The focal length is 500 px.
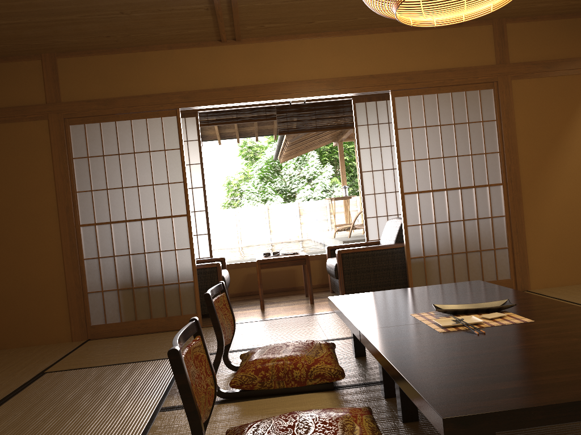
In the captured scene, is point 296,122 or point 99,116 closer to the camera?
point 99,116

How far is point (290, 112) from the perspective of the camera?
6.22 meters

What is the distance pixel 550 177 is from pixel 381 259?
67.4 inches

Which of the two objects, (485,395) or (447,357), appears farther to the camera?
(447,357)

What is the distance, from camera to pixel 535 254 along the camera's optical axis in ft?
15.2

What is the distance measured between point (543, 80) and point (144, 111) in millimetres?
3623

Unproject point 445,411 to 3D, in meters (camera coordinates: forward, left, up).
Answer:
(1.26, -0.39, -0.46)

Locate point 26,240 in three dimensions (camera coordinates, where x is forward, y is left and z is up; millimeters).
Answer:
(4336, 2276, -111)

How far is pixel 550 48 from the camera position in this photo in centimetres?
462

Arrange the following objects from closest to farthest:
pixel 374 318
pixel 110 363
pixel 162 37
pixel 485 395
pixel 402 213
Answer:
pixel 485 395 < pixel 374 318 < pixel 110 363 < pixel 162 37 < pixel 402 213

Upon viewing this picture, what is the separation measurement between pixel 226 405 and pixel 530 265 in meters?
3.37

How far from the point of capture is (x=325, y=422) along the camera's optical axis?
1.73 metres

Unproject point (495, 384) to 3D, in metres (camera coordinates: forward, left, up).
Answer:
(1.40, -0.57, -0.44)

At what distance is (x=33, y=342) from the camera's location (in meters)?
4.35

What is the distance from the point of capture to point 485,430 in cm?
122

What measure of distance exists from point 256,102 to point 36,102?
1891 mm

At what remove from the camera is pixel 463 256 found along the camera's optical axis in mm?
7891

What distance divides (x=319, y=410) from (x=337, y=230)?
6.53 meters

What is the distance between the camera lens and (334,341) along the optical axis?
348cm

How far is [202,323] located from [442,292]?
7.65 ft

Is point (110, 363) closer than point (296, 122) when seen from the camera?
Yes

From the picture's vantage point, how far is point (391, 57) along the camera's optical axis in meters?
4.53

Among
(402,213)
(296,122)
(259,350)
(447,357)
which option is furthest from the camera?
(296,122)
